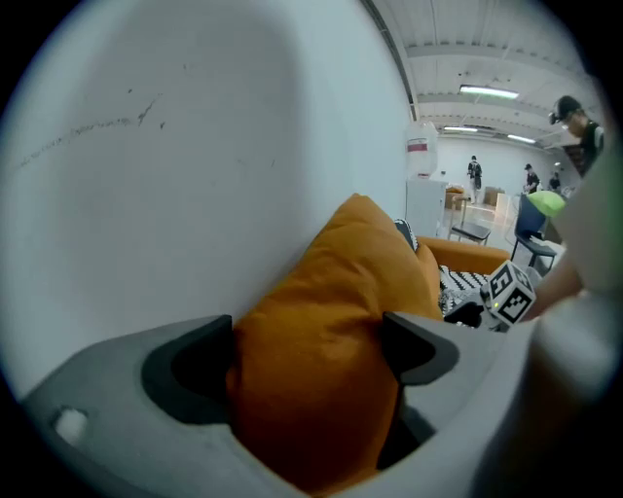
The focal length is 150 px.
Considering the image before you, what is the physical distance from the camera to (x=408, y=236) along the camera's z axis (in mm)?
665

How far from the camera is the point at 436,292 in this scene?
18.27 inches

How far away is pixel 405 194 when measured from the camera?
41.23 inches

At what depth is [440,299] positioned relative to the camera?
0.49 meters

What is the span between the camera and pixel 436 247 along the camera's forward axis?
658 millimetres

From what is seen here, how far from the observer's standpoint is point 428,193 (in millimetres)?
962

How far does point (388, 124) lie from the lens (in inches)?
18.72

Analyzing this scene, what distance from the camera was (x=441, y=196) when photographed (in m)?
0.92

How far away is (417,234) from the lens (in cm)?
117.1
